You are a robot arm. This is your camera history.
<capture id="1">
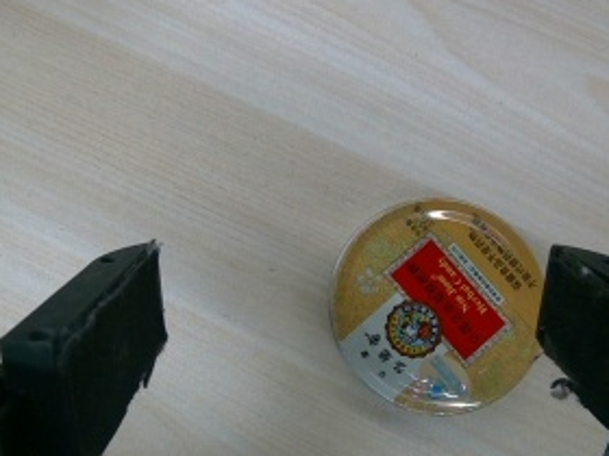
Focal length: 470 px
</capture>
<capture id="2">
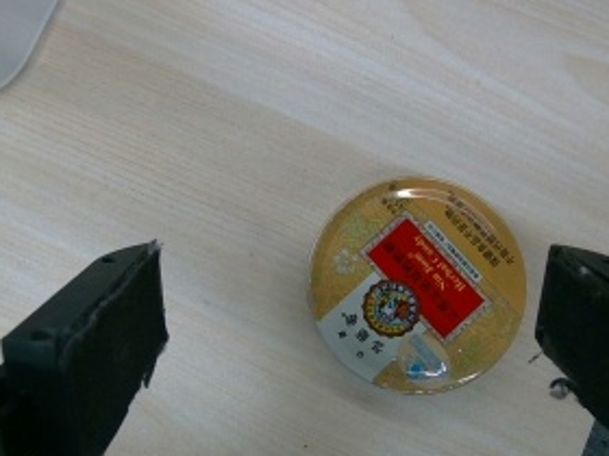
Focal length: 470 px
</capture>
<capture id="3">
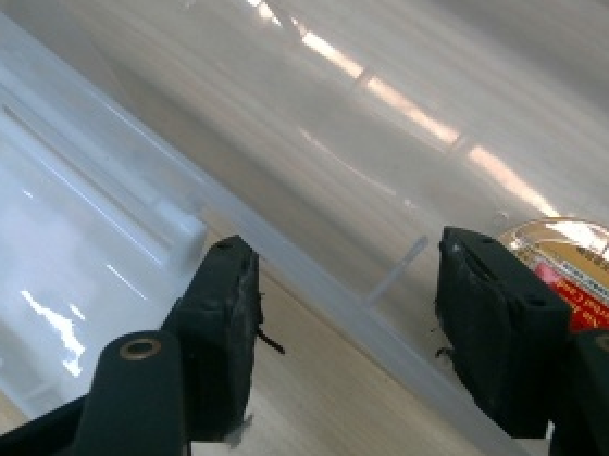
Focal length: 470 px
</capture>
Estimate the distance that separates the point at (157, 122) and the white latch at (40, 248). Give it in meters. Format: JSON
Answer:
{"answer_m": 0.067}
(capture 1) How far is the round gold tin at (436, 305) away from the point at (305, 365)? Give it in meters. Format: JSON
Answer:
{"answer_m": 0.054}
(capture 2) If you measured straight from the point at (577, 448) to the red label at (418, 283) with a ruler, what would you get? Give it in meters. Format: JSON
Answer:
{"answer_m": 0.089}
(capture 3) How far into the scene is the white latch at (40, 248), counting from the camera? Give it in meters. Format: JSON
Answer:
{"answer_m": 0.180}
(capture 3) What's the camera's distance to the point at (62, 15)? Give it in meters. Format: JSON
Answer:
{"answer_m": 0.212}
